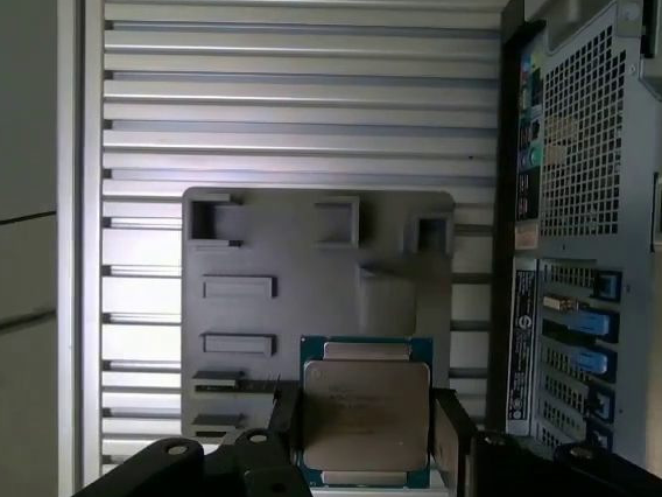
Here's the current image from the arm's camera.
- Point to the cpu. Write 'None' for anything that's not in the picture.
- [366, 414]
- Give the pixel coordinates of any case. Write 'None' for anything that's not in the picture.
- [585, 154]
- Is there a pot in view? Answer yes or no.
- No.
